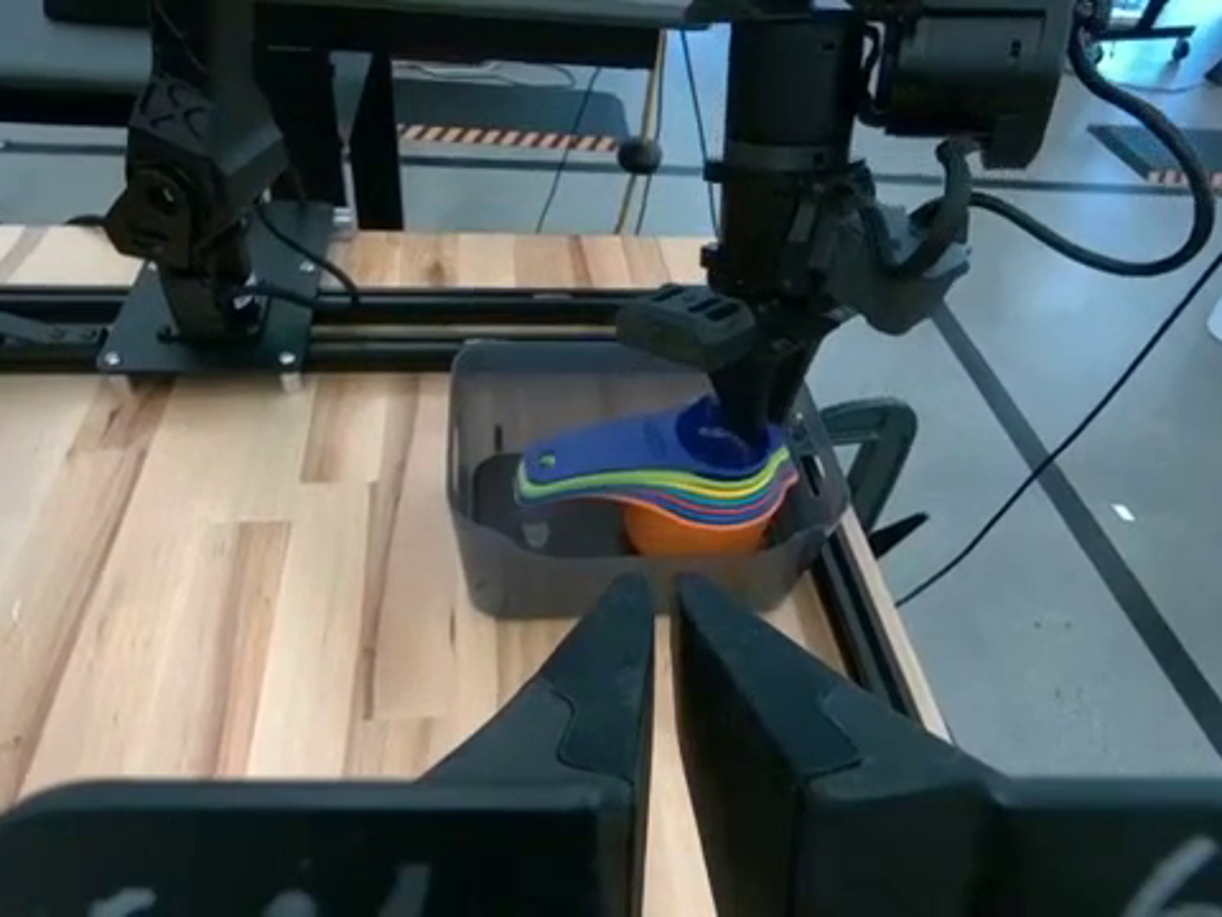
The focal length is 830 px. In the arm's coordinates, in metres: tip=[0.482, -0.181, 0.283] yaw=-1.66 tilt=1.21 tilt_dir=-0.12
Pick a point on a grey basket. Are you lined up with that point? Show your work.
Grey basket: pixel (520, 551)
Spot straight below the gripper: below the image
Gap right in the image ≈ -0.024 m
Gap up in the image ≈ 0.191 m
Image right, in the arm's axes = (cos(yaw), sin(yaw)) = (cos(-1.66), sin(-1.66)) = (-0.089, -0.996)
Image up, in the arm's axes = (-sin(yaw), cos(yaw)) = (0.996, -0.089)
Move = gap right * image right + gap up * image up = -0.024 * (-0.089, -0.996) + 0.191 * (0.996, -0.089) = (0.192, 0.007) m
Target = tip + move = (0.482, -0.181) + (0.192, 0.007) = (0.674, -0.174) m
Distance to move = sqrt(0.192^2 + 0.007^2) = 0.192 m
Lined up (within 0.02 m)? 0.192 >= 0.02, so no
